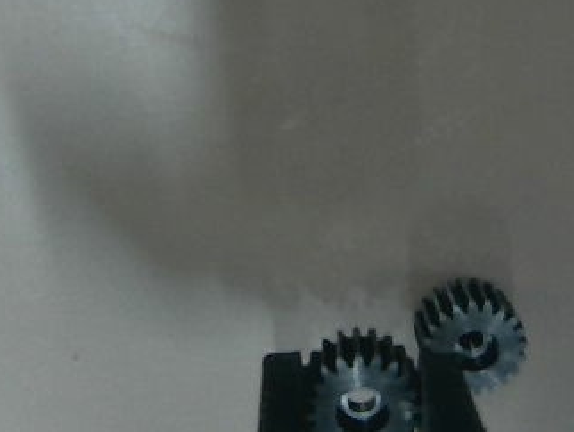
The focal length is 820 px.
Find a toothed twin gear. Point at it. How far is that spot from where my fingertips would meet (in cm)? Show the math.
Where the fingertips would meet: at (359, 404), depth: about 16.0 cm
Toothed twin gear: at (466, 320), depth: about 17.0 cm
Forward = object depth - fingertip depth = 17.0 - 16.0 = 1.0 cm
Right of the fingertips: about 2.3 cm
Down from the fingertips: about -1.4 cm
Straight-line distance = sqrt(forward^2 + right^2 + down^2) = sqrt(1.0^2 + 2.3^2 + (-1.4)^2) = 2.9 cm
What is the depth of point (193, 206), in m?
0.169
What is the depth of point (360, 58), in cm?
16.1
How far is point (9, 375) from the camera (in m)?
0.178
